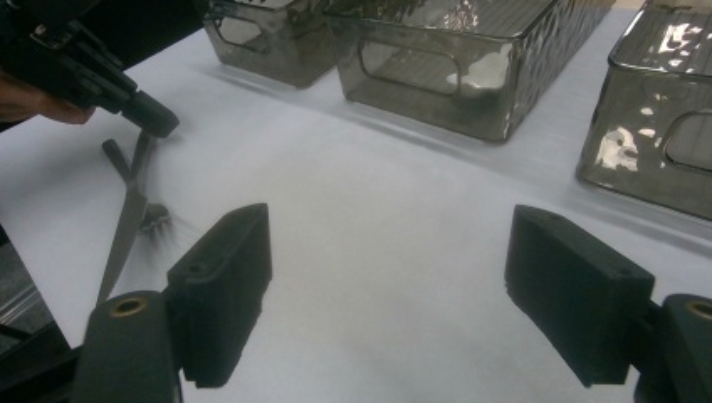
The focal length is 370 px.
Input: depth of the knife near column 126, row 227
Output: 9.4 inches.
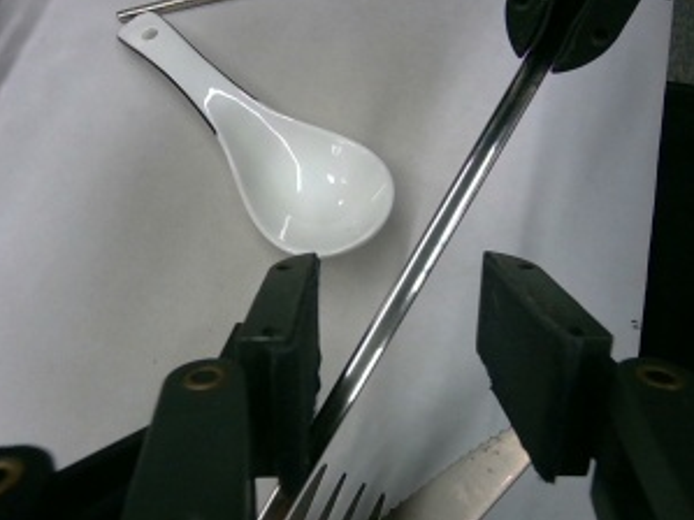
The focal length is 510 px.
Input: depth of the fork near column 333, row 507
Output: 5.7 inches.
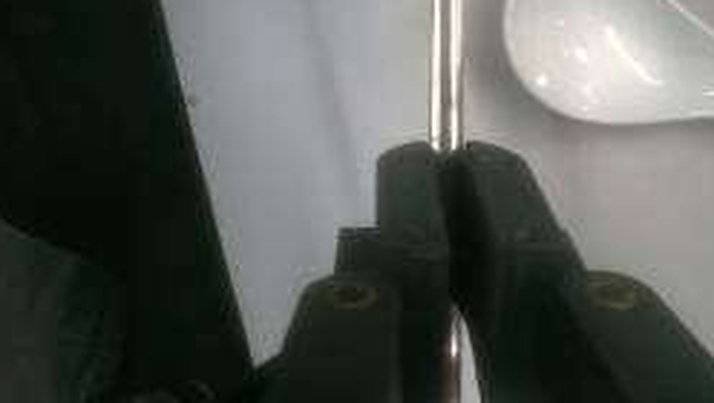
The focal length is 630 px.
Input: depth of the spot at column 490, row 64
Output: 6.7 inches.
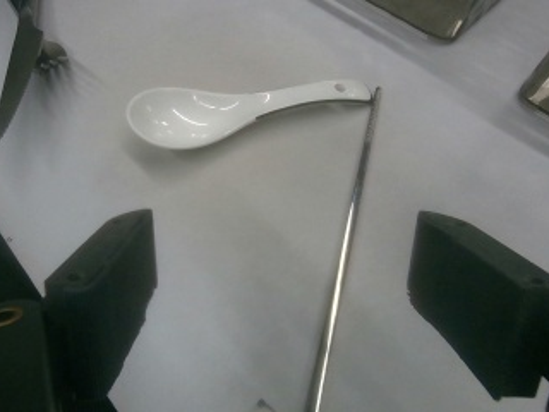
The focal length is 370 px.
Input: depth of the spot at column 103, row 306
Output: 2.6 inches.
